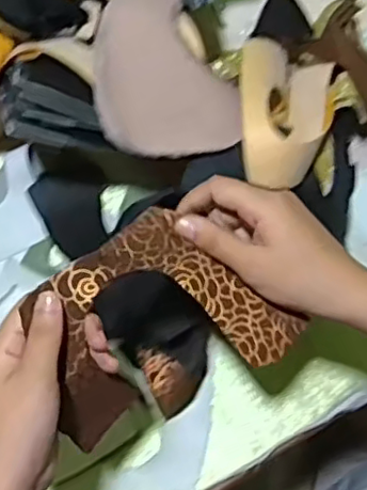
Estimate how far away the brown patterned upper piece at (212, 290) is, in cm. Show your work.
Endpoints: (61, 430), (301, 315)
Actual size ≈ 16.3 cm
Size in the image = √((301 − 61)² + (430 − 315)²) = 266 px
Focal length ≈ 690 px
Distance = focal length × actual size ÷ size in the image = 690 × 16.3 ÷ 266 = 42.3 cm
